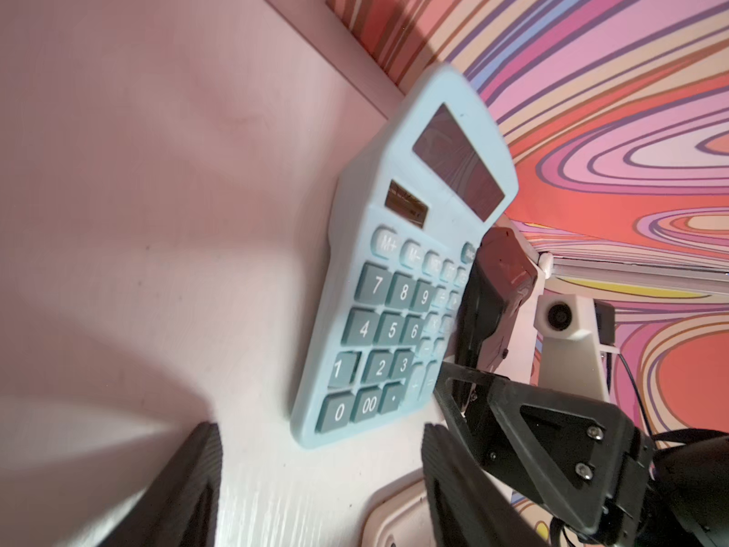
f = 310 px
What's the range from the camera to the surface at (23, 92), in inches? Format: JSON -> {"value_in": 2.2}
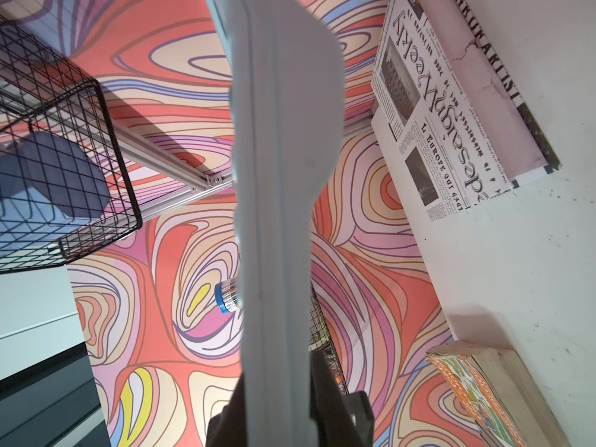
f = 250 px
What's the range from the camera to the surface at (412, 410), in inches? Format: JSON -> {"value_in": 24.9}
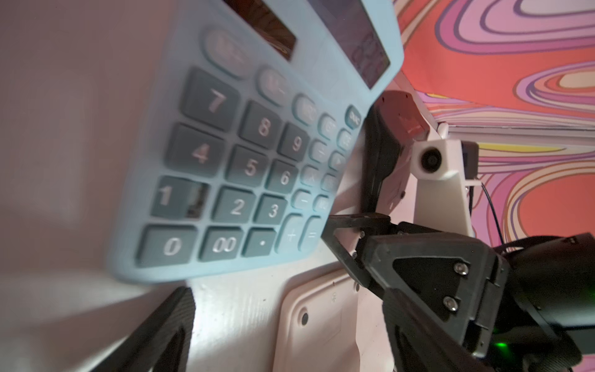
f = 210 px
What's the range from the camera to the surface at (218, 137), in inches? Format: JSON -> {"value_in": 3.1}
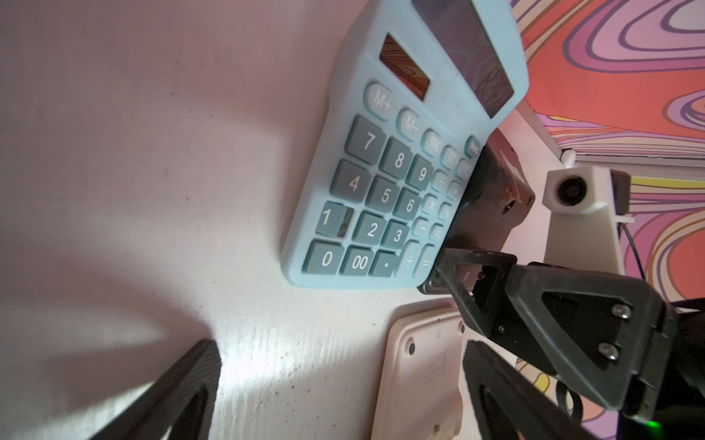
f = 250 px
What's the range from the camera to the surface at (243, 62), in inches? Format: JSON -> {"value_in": 3.4}
